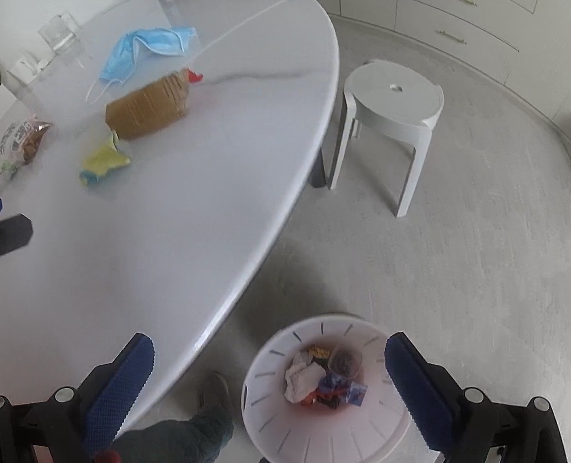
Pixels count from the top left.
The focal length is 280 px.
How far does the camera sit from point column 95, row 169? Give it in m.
0.22 m.
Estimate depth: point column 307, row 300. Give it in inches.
35 in.
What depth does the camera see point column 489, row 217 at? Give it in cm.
93 cm.
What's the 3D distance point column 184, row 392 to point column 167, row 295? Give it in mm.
846 mm.
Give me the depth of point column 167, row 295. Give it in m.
0.18 m.
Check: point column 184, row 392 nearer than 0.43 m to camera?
No.
